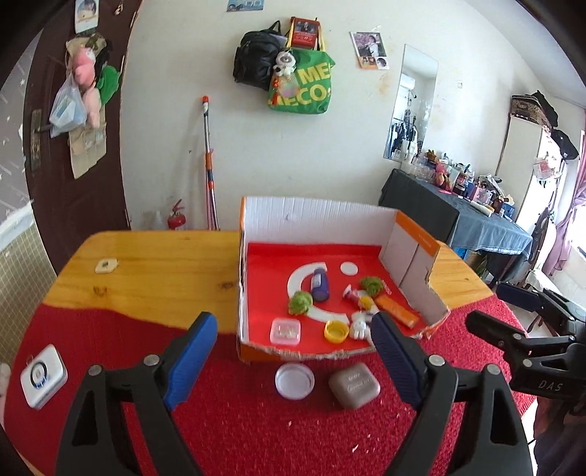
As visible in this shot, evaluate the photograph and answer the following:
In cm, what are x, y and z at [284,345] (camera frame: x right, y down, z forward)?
(-1.0, 10.5, 24.5)

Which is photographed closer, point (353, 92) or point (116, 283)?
point (116, 283)

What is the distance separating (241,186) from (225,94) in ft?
1.940

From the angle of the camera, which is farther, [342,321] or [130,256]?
[130,256]

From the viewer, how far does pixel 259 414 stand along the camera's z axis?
0.180 meters

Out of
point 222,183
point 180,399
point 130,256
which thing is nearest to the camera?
point 180,399

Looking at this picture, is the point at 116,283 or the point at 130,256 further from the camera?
the point at 130,256

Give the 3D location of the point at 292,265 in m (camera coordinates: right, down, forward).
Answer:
(-0.001, 0.019, 0.383)

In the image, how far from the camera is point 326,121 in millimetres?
1141

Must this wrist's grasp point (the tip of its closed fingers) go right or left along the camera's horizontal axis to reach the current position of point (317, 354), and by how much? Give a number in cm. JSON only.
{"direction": "right", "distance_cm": 2.8}

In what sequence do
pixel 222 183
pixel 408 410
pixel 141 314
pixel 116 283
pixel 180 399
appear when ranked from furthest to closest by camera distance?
1. pixel 222 183
2. pixel 116 283
3. pixel 141 314
4. pixel 408 410
5. pixel 180 399

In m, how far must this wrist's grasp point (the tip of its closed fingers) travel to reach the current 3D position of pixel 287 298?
0.191

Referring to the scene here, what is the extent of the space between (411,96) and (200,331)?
65.21 inches

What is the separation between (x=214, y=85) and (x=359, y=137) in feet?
3.023

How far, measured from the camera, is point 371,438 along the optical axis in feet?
0.531

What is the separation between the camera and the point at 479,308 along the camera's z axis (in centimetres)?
33.8

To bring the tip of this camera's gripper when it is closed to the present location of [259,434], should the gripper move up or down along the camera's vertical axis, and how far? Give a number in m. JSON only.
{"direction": "down", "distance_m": 0.137}

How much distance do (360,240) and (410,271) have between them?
0.111 meters

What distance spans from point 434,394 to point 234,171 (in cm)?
139.6

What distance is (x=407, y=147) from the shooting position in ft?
4.100

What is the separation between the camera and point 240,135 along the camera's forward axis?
1146 millimetres

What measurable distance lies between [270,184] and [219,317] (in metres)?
1.190

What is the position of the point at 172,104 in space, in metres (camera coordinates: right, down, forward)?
(-0.709, -0.878, 0.961)

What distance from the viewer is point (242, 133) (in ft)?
3.732

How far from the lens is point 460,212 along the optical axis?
0.803m

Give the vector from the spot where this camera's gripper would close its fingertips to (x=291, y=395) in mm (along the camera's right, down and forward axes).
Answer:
(-1, 111, 69)

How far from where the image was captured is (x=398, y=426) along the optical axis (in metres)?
0.171
